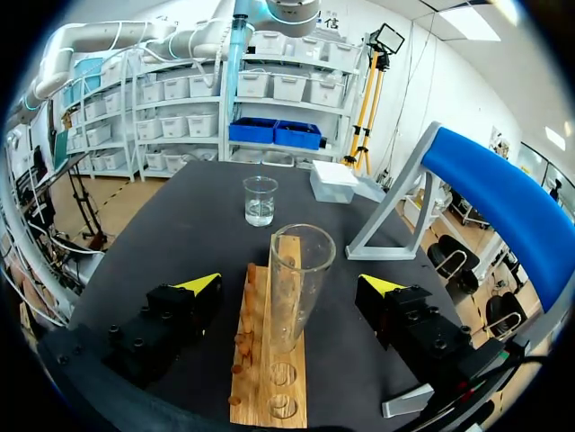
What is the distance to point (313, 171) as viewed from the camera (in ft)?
1.76

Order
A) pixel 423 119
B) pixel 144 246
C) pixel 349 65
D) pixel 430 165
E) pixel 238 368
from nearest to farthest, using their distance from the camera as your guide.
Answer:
pixel 238 368
pixel 430 165
pixel 144 246
pixel 349 65
pixel 423 119

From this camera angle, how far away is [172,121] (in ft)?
4.91

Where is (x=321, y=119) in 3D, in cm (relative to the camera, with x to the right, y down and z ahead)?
(35.1, -106.8, 203.3)

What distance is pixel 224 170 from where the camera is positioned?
0.58m

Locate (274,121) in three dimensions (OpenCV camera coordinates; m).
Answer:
(-0.193, -1.021, 2.003)

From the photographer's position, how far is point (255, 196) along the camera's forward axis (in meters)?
0.34

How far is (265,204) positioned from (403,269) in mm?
304

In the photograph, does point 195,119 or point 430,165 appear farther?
point 195,119

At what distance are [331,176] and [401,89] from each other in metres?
2.33

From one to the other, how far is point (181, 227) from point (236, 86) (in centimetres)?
161.9

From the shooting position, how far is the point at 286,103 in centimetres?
145.3

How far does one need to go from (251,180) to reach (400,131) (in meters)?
2.52

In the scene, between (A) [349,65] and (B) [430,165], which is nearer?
(B) [430,165]

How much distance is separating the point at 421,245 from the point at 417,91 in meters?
1.98

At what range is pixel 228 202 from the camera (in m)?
0.43

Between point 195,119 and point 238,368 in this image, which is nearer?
point 238,368

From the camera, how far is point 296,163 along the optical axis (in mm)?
2015

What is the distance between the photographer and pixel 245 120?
6.341 feet

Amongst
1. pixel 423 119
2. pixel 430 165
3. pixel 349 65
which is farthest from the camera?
pixel 423 119

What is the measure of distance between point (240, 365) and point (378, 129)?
101.10 inches

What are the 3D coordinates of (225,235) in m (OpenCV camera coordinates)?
(-0.124, 0.047, 0.343)

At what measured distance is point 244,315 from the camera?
0.612 ft
